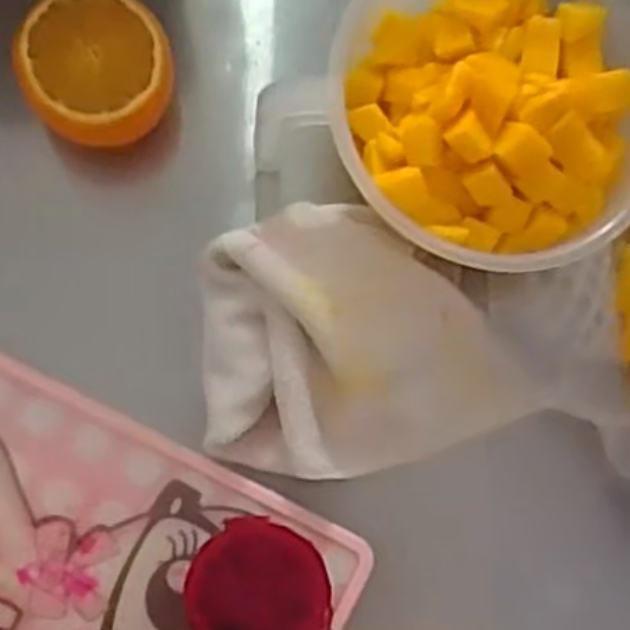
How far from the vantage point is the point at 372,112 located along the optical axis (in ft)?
1.510

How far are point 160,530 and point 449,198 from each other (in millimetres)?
213

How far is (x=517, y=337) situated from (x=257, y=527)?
0.526 feet

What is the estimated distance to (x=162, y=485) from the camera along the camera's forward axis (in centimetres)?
48.6

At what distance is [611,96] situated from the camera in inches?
17.80

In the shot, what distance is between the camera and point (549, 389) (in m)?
0.489

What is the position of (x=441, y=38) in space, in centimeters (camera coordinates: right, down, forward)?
(5.8, -12.7, 46.3)

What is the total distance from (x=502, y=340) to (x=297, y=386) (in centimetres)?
10.6

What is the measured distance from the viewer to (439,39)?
1.520 ft

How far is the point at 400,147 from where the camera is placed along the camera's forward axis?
0.449m

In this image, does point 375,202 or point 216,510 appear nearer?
point 375,202

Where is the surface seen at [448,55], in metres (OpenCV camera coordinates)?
(0.062, -0.119, 0.461)

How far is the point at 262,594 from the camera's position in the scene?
0.468 meters

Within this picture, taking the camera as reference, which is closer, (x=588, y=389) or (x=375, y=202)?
(x=375, y=202)

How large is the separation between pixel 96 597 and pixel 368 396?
16.6cm

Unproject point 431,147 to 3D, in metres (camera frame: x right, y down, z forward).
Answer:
(0.052, -0.074, 0.441)

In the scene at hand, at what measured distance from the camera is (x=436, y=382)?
0.491 meters

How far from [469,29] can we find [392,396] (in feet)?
0.581

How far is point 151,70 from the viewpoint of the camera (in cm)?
48.2

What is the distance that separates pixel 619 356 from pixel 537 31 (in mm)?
164
